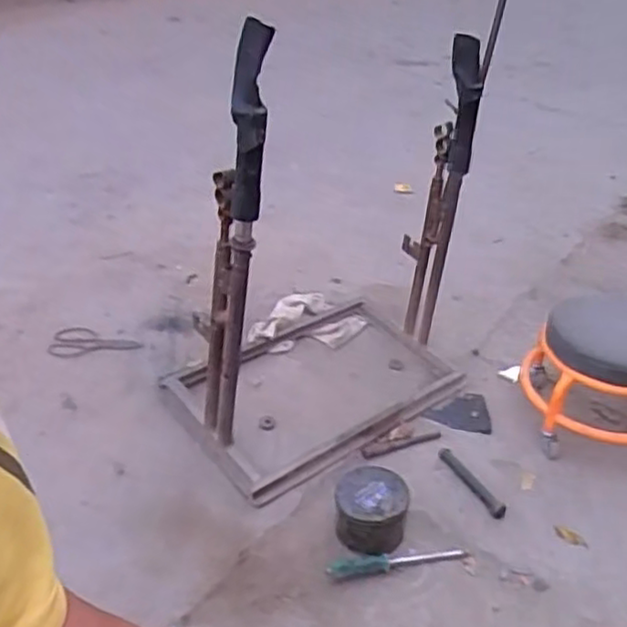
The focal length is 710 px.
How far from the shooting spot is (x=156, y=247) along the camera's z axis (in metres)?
1.827

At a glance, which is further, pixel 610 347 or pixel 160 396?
pixel 160 396

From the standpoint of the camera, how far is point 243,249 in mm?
1062

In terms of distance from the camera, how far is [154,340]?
1.535 m

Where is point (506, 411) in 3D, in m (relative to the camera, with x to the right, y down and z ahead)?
(0.398, 0.200, 1.428)

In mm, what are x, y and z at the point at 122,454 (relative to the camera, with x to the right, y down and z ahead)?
(-344, 255, 1313)

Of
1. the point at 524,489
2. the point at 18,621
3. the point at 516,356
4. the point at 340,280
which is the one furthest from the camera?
the point at 340,280

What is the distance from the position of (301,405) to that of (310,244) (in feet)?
2.006

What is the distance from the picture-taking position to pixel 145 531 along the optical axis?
1194mm

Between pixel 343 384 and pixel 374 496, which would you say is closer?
pixel 374 496

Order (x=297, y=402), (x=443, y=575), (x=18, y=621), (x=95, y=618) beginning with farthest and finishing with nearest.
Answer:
(x=297, y=402)
(x=443, y=575)
(x=95, y=618)
(x=18, y=621)

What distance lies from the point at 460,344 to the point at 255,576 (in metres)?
0.739

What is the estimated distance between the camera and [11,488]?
0.340m

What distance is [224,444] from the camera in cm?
129.0

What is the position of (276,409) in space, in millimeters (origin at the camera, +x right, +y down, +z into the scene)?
(-72, 188, 1397)

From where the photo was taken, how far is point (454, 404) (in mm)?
1438

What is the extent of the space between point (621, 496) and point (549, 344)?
12.13 inches

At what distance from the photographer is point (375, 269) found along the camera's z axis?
1793mm

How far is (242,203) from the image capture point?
3.341ft

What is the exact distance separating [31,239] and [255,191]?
1144 millimetres

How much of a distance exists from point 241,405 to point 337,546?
372mm

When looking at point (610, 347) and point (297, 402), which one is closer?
point (610, 347)

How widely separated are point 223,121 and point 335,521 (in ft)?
5.411
